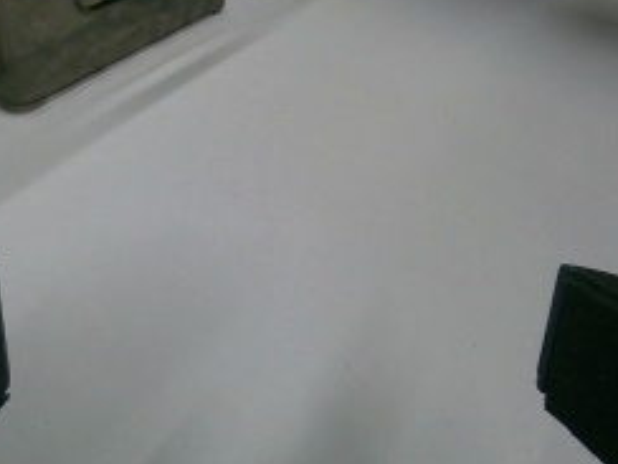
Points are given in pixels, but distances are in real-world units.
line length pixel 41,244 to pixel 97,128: 65 mm
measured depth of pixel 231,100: 246 mm
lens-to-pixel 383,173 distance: 234 mm
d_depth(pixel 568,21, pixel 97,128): 185 mm
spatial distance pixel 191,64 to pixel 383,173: 106 mm
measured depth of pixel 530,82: 323 mm
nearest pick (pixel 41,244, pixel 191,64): Pixel 41,244
